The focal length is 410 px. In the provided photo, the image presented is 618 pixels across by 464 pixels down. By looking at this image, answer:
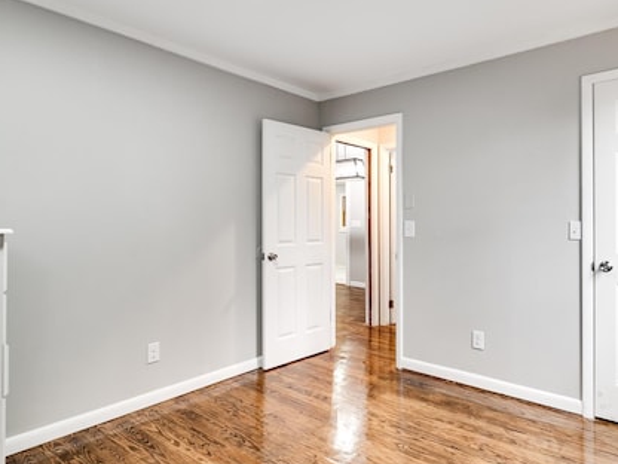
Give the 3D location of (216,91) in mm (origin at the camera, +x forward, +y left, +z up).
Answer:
(3158, 686, 1059)

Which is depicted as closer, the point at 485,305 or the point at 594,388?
the point at 594,388

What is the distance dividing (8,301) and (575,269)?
126 inches

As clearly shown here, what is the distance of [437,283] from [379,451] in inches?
54.7

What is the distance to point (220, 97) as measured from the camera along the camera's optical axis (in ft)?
10.5

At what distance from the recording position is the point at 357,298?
21.9ft

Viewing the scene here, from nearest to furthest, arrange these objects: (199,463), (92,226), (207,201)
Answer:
(199,463) < (92,226) < (207,201)

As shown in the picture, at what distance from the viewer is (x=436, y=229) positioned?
10.3 feet

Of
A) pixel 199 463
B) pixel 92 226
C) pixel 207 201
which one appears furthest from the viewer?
pixel 207 201

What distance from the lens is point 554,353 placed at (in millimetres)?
2576

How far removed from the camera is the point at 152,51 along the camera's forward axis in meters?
2.80

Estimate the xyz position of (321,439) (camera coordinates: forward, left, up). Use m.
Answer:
(2.30, -0.08, -1.14)

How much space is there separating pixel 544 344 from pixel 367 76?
7.96 feet

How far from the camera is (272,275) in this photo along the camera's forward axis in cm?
346

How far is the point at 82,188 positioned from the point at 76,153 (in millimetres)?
196

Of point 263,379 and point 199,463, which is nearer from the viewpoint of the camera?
point 199,463

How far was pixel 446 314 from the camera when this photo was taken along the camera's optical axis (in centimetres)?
310

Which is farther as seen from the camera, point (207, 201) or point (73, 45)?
point (207, 201)

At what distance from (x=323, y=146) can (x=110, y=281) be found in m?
2.13

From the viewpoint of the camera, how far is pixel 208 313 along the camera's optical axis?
312 centimetres

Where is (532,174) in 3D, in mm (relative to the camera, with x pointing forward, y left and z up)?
(2653, -1499, 384)

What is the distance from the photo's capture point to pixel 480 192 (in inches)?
114

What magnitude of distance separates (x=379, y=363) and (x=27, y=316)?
2.53 m
